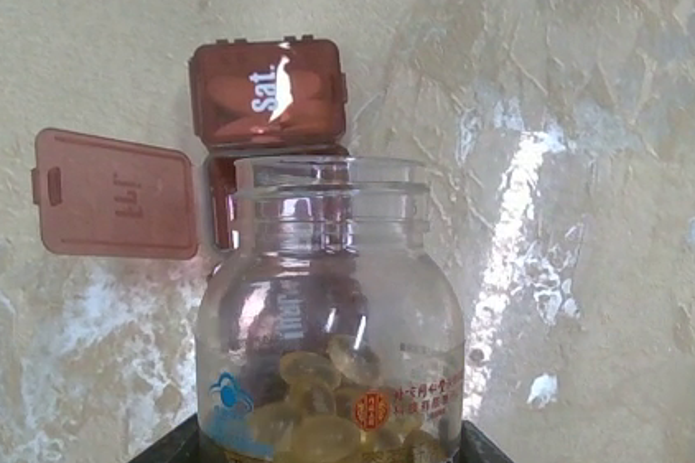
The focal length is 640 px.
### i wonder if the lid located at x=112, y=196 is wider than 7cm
no

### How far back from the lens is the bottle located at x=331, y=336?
around 10.3cm

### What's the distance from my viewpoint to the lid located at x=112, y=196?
around 14.8cm

